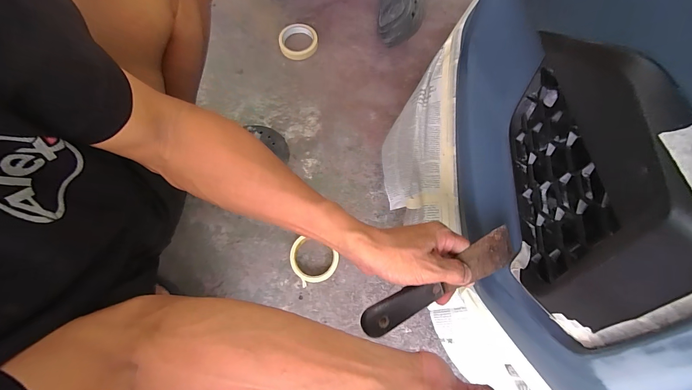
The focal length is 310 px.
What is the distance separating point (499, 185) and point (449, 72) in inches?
9.01

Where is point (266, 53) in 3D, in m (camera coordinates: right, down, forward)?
(-0.203, -0.363, 0.783)

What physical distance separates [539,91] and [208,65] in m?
0.731

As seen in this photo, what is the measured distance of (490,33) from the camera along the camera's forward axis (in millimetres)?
436

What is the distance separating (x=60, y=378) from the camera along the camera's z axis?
0.204 meters

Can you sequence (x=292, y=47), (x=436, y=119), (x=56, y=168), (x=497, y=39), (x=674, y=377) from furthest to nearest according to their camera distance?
1. (x=292, y=47)
2. (x=436, y=119)
3. (x=497, y=39)
4. (x=56, y=168)
5. (x=674, y=377)

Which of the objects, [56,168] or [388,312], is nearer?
[56,168]

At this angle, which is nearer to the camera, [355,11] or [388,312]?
[388,312]

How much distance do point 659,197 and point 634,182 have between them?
0.084 feet

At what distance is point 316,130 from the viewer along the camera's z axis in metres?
0.712

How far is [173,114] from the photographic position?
0.933 feet

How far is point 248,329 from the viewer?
264 millimetres

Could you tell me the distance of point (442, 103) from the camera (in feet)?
1.672

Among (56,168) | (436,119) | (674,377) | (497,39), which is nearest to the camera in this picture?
(674,377)

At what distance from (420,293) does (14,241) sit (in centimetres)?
33.4

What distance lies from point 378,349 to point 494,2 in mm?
469

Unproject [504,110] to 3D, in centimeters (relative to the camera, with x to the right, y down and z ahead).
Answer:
(22.4, -11.9, 43.1)

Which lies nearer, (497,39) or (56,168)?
(56,168)

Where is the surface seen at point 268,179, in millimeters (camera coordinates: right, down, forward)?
(-78, -16, 309)

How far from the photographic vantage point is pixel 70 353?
0.218 metres

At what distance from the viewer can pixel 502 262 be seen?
0.359 metres

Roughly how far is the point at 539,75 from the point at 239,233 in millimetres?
579

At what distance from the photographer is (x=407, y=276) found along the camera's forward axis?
305mm
